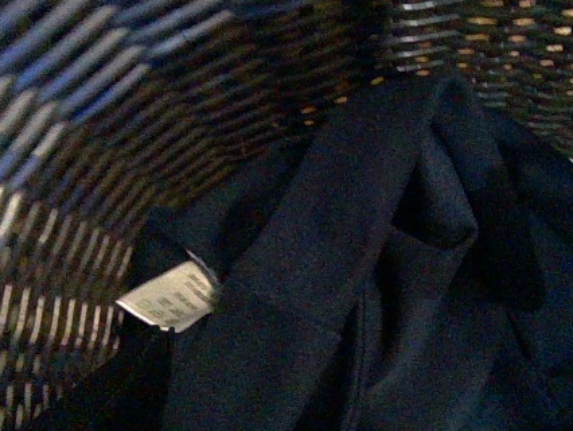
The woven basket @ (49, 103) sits 156mm from the camera.
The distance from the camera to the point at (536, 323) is 220mm.
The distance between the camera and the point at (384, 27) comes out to 179mm.
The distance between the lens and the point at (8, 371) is 179mm.
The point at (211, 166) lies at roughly 229mm from the camera.
